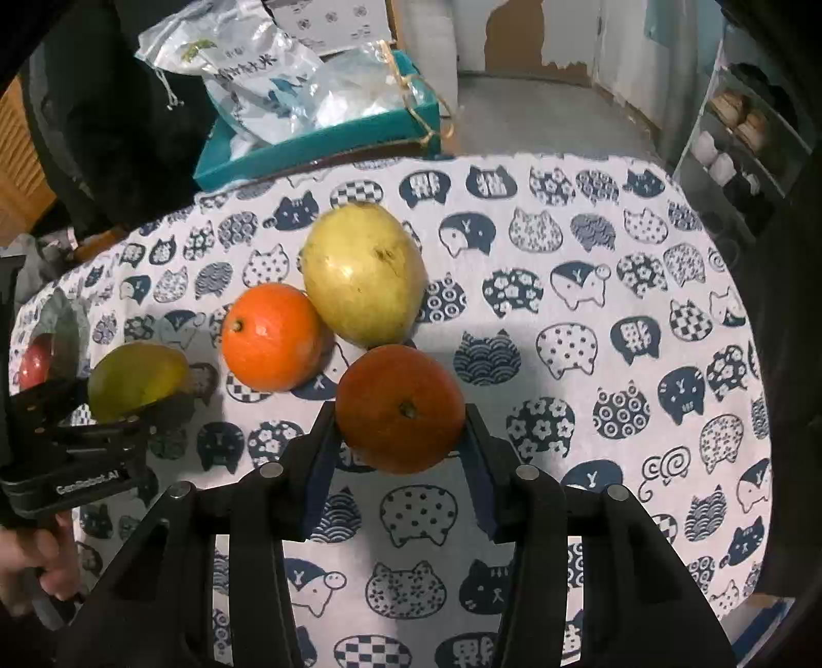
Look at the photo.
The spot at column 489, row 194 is 22 millimeters above the table.
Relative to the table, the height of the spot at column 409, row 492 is 0 millimeters.
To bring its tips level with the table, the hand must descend 45 millimeters.
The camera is 176 millimeters above the table.
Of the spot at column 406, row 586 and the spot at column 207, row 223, the spot at column 406, row 586 is lower.
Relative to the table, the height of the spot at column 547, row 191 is 19 millimeters.
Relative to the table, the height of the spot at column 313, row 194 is 27 millimeters.
